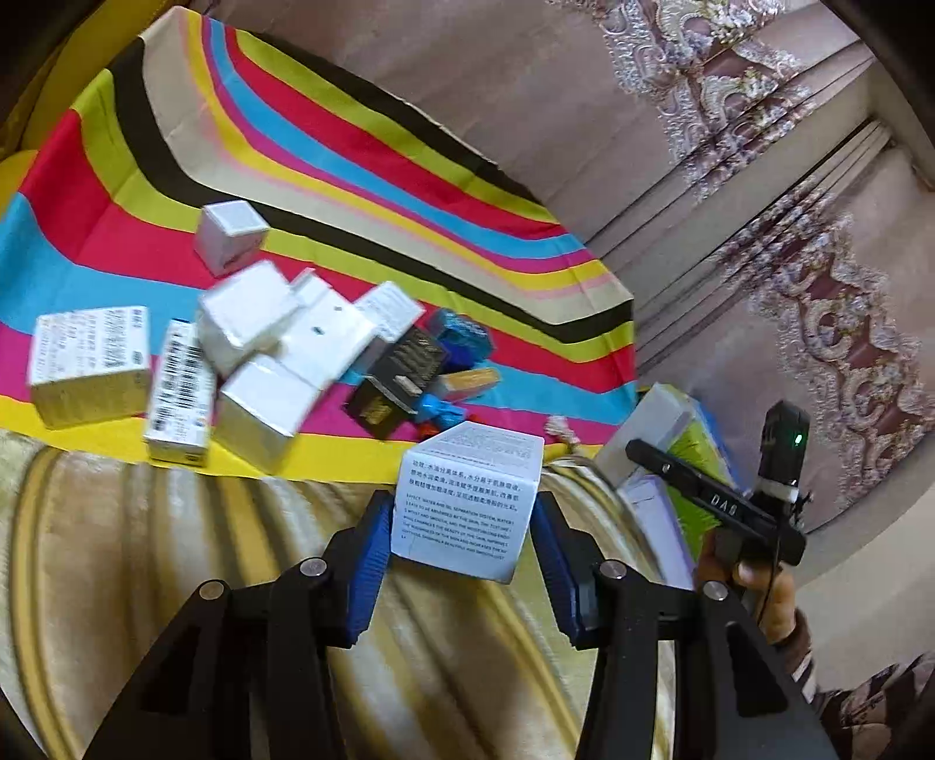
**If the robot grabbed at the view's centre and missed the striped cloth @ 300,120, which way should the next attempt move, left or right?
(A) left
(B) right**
A

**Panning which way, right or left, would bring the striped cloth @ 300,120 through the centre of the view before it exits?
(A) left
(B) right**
A

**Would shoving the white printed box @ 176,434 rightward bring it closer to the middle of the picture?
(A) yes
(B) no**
A

